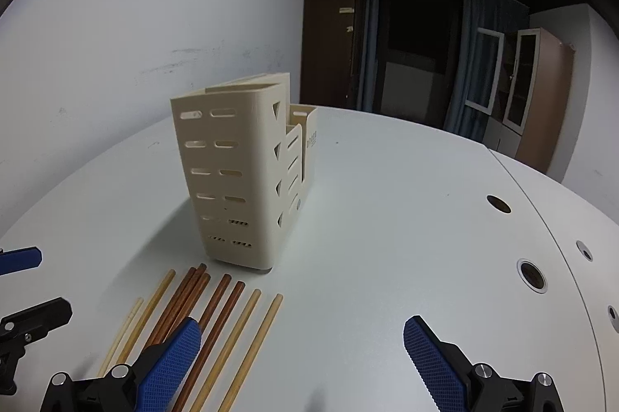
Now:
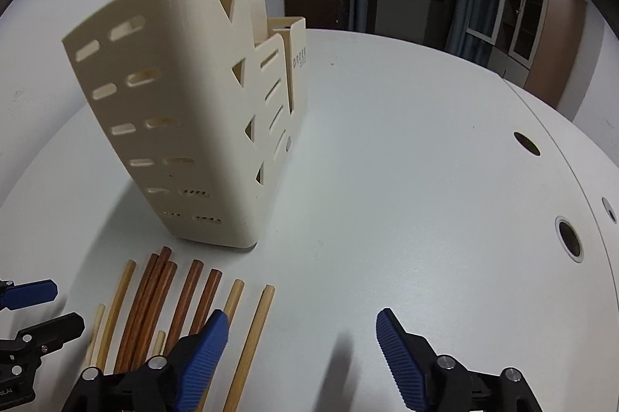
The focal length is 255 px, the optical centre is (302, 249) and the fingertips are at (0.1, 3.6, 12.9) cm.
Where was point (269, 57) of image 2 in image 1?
[293, 141]
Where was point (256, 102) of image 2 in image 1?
[283, 171]
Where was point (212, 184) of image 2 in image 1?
[252, 218]
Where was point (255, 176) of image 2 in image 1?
[277, 221]
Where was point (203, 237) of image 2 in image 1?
[233, 259]
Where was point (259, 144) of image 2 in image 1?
[281, 200]
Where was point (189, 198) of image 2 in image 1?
[233, 226]
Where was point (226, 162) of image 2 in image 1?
[263, 206]
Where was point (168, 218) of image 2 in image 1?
[210, 241]
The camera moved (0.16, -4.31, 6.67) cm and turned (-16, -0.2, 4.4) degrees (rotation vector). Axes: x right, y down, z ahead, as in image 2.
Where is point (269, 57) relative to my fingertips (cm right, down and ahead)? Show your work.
Same point in image 1: (293, 141)
Lens distortion: too large to triangulate
Depth: about 11.6 cm
Right of the camera: about -1.9 cm
Down from the camera: about -11.2 cm
Offset = (right, down, depth) - fingertips = (-1.9, -11.2, 11.6) - (0.1, 3.6, 12.9) = (-2.0, -14.8, -1.3) cm
If I closed now, would that point be between the fingertips? no
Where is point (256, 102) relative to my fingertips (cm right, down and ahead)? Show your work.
Same point in image 1: (283, 171)
Lens distortion: too large to triangulate
Depth: about 11.6 cm
Right of the camera: about -2.4 cm
Down from the camera: about -7.8 cm
Offset = (right, down, depth) - fingertips = (-2.4, -7.8, 11.6) - (0.1, 3.6, 12.9) = (-2.5, -11.4, -1.3) cm
If I closed now, would that point be between the fingertips? no
